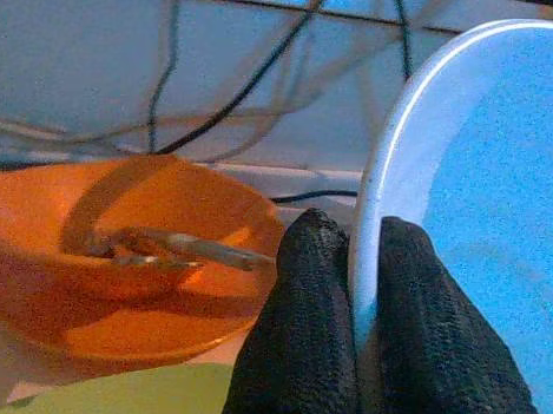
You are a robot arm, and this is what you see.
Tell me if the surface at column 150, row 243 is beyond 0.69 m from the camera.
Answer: No
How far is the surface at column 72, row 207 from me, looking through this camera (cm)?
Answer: 37.4 cm
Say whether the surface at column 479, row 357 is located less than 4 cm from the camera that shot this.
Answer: No
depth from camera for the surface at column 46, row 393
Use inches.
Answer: 9.6 in
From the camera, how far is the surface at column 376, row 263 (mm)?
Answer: 74 mm
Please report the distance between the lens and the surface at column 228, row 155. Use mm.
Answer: 497 mm
